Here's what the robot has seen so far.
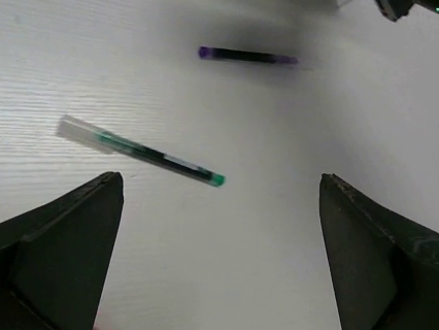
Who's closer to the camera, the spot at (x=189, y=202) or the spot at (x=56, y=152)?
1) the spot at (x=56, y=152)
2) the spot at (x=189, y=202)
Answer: 1
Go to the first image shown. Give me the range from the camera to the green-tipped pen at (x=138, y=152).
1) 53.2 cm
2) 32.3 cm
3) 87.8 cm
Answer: 2
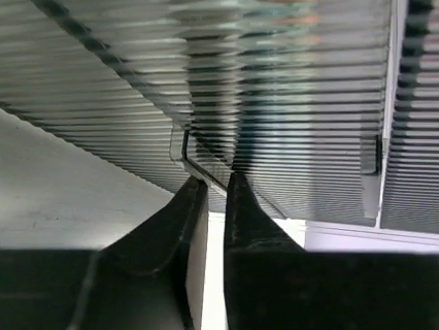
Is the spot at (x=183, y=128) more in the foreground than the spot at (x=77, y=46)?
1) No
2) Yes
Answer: 1
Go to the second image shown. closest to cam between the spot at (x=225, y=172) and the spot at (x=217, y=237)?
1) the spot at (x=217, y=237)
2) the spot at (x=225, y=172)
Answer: 2
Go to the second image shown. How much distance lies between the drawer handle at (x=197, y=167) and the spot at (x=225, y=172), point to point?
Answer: 2.2 cm
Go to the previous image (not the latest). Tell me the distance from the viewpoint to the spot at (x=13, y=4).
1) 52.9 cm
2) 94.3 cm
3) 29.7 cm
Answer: 3
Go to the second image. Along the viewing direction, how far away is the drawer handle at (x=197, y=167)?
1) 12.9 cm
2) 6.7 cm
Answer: 1
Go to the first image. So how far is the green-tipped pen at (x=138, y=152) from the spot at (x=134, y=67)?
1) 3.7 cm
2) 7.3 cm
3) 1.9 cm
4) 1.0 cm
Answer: 2
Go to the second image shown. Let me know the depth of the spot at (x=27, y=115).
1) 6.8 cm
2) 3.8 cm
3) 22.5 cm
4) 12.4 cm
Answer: 4
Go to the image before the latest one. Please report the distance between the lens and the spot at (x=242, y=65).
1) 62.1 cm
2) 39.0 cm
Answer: 2
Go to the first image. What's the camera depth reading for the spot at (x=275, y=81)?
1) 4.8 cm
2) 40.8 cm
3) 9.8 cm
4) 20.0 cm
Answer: 2
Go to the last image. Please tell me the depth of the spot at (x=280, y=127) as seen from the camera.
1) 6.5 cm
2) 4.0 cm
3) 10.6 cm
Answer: 3
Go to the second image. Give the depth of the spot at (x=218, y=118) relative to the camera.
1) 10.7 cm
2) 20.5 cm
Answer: 1
